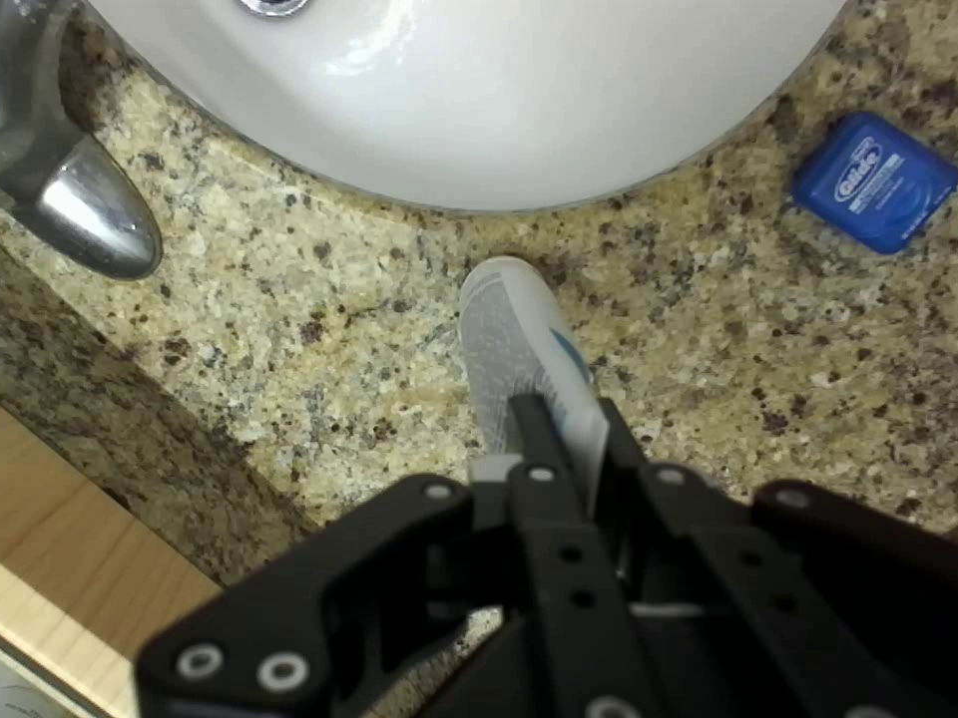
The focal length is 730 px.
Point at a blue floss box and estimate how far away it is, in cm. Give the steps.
Pixel: (874, 182)
Edges: (820, 147), (928, 218)
Apparent span = √((928 - 820)² + (218 - 147)²) = 129 px
Real span ≈ 5.0 cm
Depth = focal length × real span / apparent span = 730 × 5.0 / 129 = 28.3 cm
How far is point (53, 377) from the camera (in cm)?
31.4
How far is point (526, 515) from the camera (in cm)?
11.3
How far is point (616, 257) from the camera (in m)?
0.32
